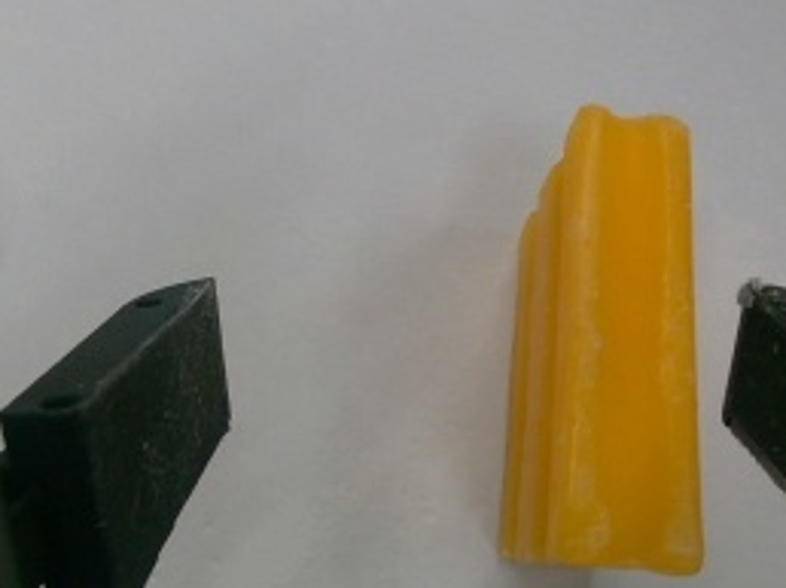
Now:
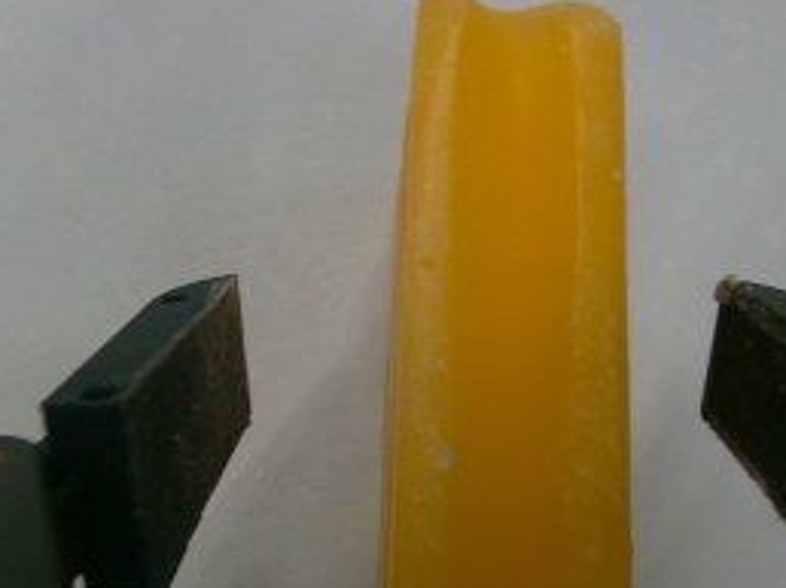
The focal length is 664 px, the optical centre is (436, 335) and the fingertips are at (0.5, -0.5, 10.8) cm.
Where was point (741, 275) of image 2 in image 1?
[766, 280]
